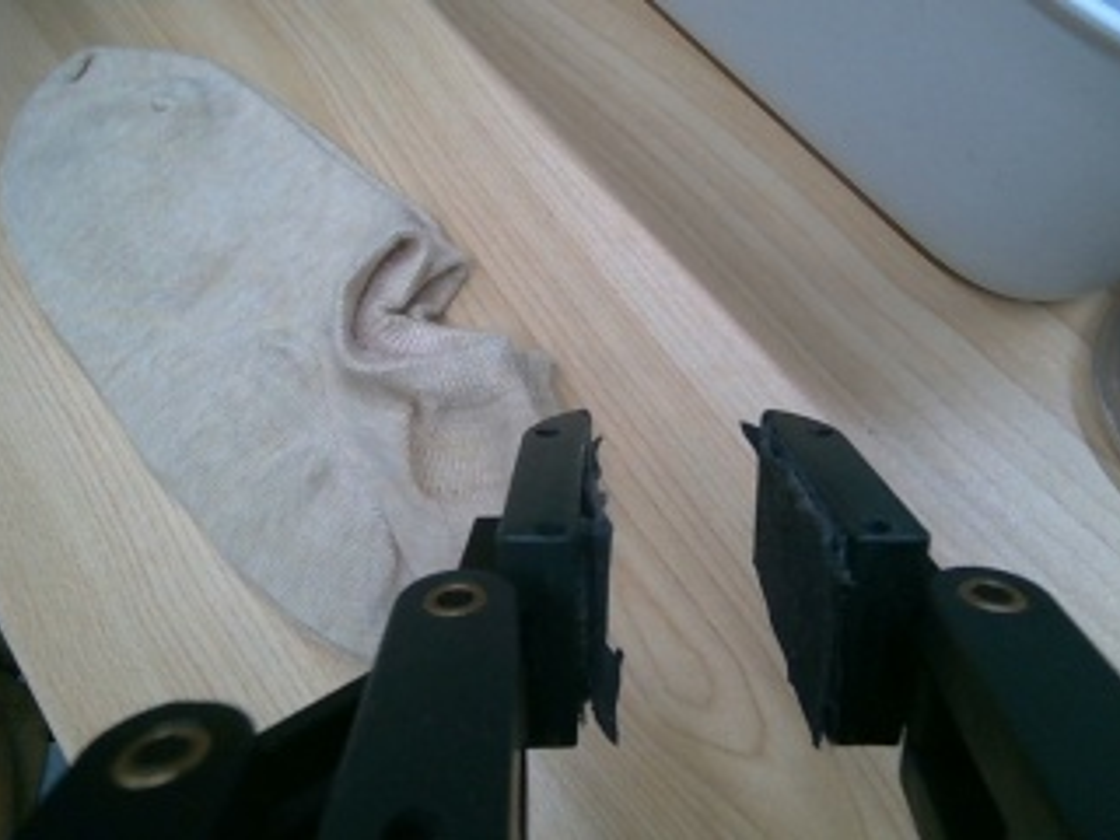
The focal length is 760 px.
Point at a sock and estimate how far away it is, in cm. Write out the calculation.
Position in the image: (243, 278)
Edges: (137, 449), (375, 179)
Span in the image = sqrt((375 - 137)**2 + (449 - 179)**2) = 360 px
Physical span ~ 8.8 cm
Depth = focal length * physical span / span in the image = 760 * 8.8 / 360 = 18.6 cm
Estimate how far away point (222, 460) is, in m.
0.174
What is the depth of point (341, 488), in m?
0.175
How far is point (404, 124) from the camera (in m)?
0.203
